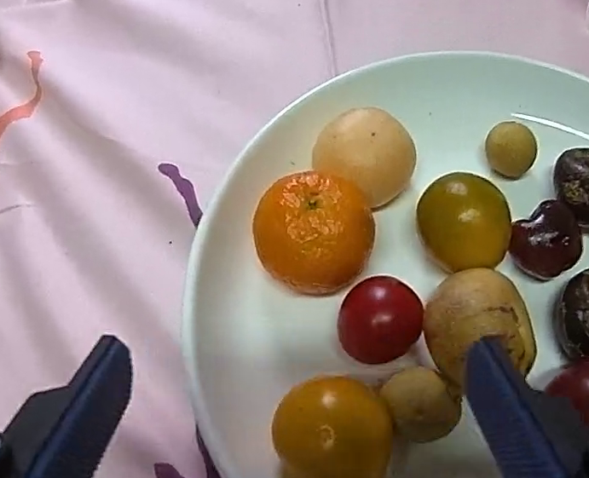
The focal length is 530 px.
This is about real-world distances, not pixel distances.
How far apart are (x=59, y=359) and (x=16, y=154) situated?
132 millimetres

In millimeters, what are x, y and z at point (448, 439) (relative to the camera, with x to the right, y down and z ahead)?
(57, 75, 178)

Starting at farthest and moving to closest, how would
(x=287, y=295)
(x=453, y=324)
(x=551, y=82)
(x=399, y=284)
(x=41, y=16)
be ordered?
(x=41, y=16)
(x=551, y=82)
(x=287, y=295)
(x=399, y=284)
(x=453, y=324)

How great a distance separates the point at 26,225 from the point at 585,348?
26.0 centimetres

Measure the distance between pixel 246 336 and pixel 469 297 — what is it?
0.08m

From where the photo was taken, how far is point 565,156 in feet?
0.70

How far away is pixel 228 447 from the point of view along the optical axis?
0.16 m

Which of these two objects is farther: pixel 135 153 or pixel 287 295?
pixel 135 153

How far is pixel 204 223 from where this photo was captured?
0.646 ft

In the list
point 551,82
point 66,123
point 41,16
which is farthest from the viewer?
point 41,16

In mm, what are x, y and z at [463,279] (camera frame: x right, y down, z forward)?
(57, 14, 170)

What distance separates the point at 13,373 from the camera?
205 millimetres

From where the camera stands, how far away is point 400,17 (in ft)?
1.00

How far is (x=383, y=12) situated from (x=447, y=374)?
0.24 metres

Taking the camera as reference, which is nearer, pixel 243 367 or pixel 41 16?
pixel 243 367

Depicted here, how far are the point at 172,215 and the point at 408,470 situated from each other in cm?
15.0

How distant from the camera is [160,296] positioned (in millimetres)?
219

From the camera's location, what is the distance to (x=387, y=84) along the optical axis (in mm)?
240

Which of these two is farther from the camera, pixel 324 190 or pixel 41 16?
pixel 41 16

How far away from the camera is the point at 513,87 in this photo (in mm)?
243

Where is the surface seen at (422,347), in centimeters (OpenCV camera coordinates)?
(4.9, 4.2, 19.7)

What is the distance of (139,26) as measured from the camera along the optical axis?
0.31 m

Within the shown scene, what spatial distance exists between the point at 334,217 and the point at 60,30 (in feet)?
0.87
